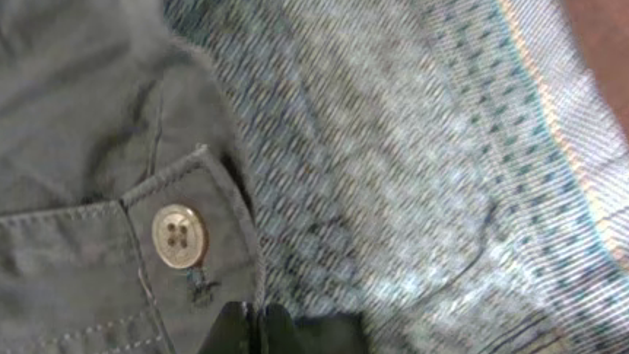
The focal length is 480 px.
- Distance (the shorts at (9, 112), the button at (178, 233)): 6.2 centimetres
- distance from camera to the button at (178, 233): 13.0 centimetres
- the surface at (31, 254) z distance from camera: 12.3 centimetres
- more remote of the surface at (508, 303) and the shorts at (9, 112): The surface at (508, 303)
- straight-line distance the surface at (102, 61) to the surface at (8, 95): 3.0 centimetres
